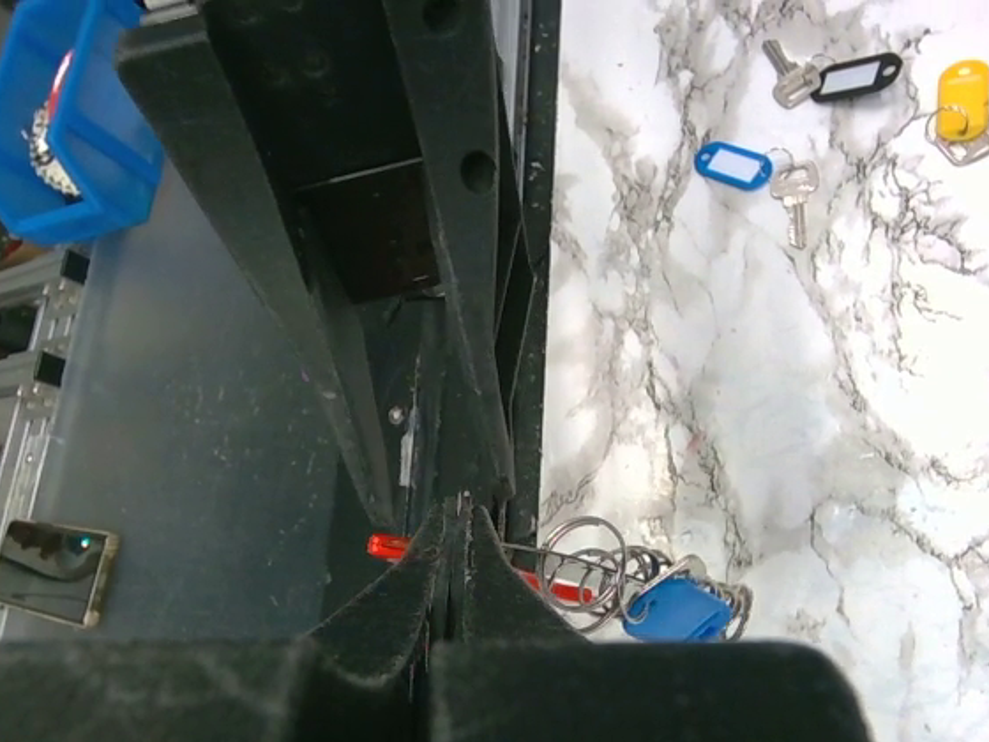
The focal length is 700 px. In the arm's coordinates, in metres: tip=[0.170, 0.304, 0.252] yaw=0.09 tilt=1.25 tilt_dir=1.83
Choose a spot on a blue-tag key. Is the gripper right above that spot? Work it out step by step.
Blue-tag key: at (680, 610)
Going straight down, the gripper lands at: (695, 601)
Gap right in the picture ~ -0.007 m
Gap up in the picture ~ -0.003 m
Picture right, in the arm's axes = (cos(yaw), sin(yaw)) = (cos(0.09), sin(0.09)) = (0.996, 0.090)
Picture up, in the arm's axes = (-sin(yaw), cos(yaw)) = (-0.090, 0.996)
Move = gap right * picture right + gap up * picture up = -0.007 * (0.996, 0.090) + (-0.003) * (-0.090, 0.996) = (-0.007, -0.004) m
Target = tip + move = (0.170, 0.304) + (-0.007, -0.004) = (0.163, 0.300) m
Length of the move = sqrt((-0.007)**2 + (-0.004)**2) = 0.008 m
Lined up (within 0.02 m)? 0.008 < 0.02, so yes
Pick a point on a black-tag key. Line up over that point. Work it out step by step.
Black-tag key: at (857, 78)
Going straight down, the gripper lands at: (695, 601)
Gap right in the picture ~ 0.119 m
Gap up in the picture ~ 0.270 m
Picture right, in the arm's axes = (cos(yaw), sin(yaw)) = (cos(0.09), sin(0.09)) = (0.996, 0.090)
Picture up, in the arm's axes = (-sin(yaw), cos(yaw)) = (-0.090, 0.996)
Move = gap right * picture right + gap up * picture up = 0.119 * (0.996, 0.090) + 0.270 * (-0.090, 0.996) = (0.094, 0.280) m
Target = tip + move = (0.170, 0.304) + (0.094, 0.280) = (0.264, 0.584) m
Length of the move = sqrt(0.094**2 + 0.280**2) = 0.295 m
Lined up before the move (within 0.02 m)? 0.295 >= 0.02, so no
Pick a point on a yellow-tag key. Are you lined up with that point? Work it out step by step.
Yellow-tag key: at (966, 80)
Going straight down, the gripper lands at: (695, 601)
Gap right in the picture ~ 0.165 m
Gap up in the picture ~ 0.249 m
Picture right, in the arm's axes = (cos(yaw), sin(yaw)) = (cos(0.09), sin(0.09)) = (0.996, 0.090)
Picture up, in the arm's axes = (-sin(yaw), cos(yaw)) = (-0.090, 0.996)
Move = gap right * picture right + gap up * picture up = 0.165 * (0.996, 0.090) + 0.249 * (-0.090, 0.996) = (0.142, 0.263) m
Target = tip + move = (0.170, 0.304) + (0.142, 0.263) = (0.312, 0.567) m
Length of the move = sqrt(0.142**2 + 0.263**2) = 0.299 m
Lined up (within 0.02 m)? 0.299 >= 0.02, so no
